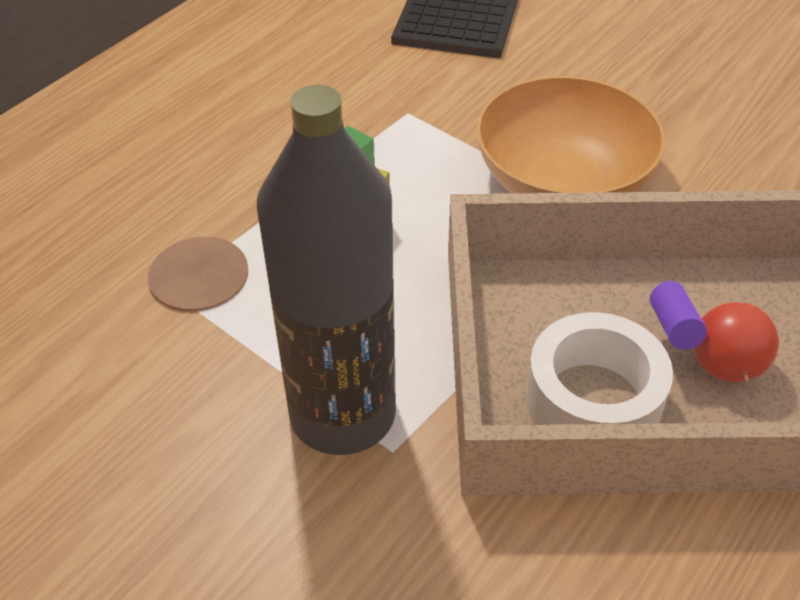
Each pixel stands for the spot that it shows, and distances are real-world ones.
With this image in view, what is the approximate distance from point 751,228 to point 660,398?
22.9 cm

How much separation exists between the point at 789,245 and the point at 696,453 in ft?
0.95

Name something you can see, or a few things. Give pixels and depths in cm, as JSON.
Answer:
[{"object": "coaster", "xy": [198, 274], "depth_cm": 91.6}]

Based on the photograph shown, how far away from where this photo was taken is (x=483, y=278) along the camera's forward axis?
2.990ft

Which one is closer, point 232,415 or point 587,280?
point 232,415

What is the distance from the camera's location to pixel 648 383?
77.0 cm

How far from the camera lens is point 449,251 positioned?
904mm

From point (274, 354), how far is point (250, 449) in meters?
0.10

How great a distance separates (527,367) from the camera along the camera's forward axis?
2.763 ft

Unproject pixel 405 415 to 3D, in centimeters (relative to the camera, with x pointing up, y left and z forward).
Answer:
(-9.4, -0.4, 81.4)

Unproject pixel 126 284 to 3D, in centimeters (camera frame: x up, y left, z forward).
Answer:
(1.4, 25.1, 91.4)

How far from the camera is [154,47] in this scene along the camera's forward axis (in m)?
1.17

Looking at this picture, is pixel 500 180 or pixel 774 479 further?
pixel 500 180

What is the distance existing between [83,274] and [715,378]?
57.1cm

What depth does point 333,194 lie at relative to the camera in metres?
0.60

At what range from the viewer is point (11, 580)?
720 mm

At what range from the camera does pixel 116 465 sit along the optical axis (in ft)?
2.57

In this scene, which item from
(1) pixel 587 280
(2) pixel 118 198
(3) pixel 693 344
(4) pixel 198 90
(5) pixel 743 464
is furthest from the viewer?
(4) pixel 198 90
